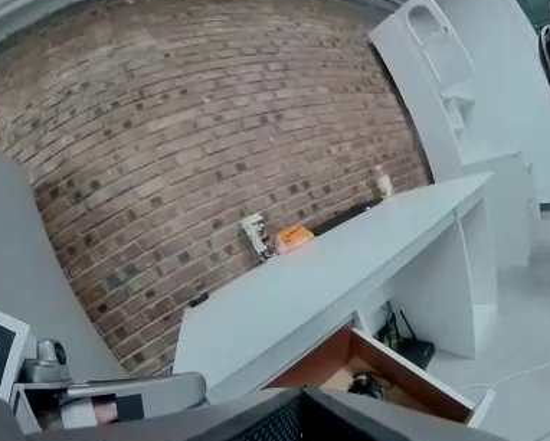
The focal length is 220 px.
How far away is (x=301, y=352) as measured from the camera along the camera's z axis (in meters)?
0.336

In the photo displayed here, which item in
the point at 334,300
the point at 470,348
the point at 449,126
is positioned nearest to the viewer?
the point at 334,300

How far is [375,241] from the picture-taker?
0.482 metres

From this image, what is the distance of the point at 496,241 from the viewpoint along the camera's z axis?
1.031 m

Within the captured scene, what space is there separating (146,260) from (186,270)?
154 mm

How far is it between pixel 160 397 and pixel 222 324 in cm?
32.5

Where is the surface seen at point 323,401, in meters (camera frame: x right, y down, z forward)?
(0.020, 0.077, 0.071)

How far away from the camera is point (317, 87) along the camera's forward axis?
1.165m

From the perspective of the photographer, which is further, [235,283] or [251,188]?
[251,188]

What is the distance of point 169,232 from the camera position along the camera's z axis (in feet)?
2.627

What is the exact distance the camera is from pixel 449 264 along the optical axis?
0.631 m

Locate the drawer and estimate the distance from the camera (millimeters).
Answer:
(415, 382), 259 millimeters

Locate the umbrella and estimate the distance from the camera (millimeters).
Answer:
(369, 385), 311 millimeters

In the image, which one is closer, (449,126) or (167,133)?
(167,133)

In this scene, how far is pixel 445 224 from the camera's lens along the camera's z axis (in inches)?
21.70

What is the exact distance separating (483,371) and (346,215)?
92.3 cm

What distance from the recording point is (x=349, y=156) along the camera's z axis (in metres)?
1.164

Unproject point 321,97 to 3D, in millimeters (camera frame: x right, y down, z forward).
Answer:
(236, -684, 1163)

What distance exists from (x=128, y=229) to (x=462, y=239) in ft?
3.836
